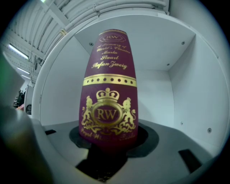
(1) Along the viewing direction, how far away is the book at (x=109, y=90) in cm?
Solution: 5.4cm
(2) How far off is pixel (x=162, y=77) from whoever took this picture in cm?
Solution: 22.0cm
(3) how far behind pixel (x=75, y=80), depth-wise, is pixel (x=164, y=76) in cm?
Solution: 8.4cm
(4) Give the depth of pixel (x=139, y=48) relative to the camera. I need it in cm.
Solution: 14.7cm
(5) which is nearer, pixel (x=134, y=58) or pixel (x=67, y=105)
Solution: pixel (x=67, y=105)
